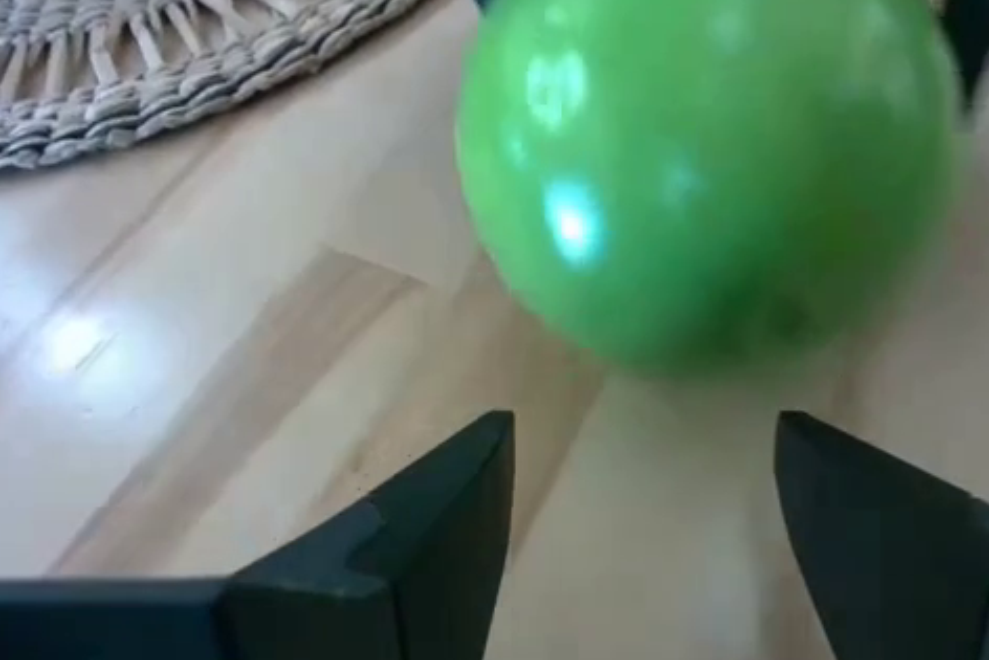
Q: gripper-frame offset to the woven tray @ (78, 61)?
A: Left by 17.2 centimeters, up by 6.1 centimeters, forward by 13.2 centimeters.
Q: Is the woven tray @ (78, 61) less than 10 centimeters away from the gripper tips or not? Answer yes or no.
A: No.
